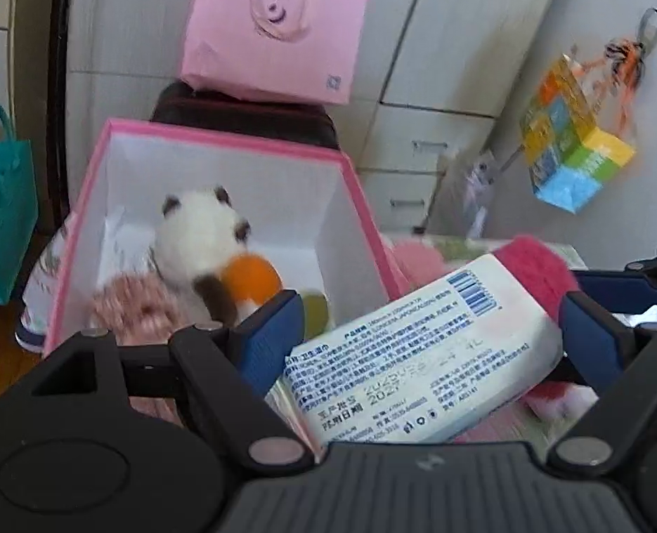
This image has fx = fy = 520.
How far off is the white plush cat at (196, 235) from whoever took this picture in cm? Tell me briefly.
Answer:
Somewhere near 38 cm.
Is the pink tote bag at (276, 39) less than 150 cm away from where the picture was taken? Reply YES or NO.
Answer:
YES
Which is the closer of the two, the pink scrunchie at (133, 313) or the pink box at (350, 193)? Answer in a sentence.
Answer:
The pink scrunchie is in front.
please estimate depth for the spot at pixel (102, 359)
Use cm. Tell me briefly.
Answer:
9 cm.
Depth-wise, how much farther is the spot at pixel (549, 121) than the orange ball at (253, 277) in cm? Answer in a sentence.
Answer:
It's 58 cm farther away.
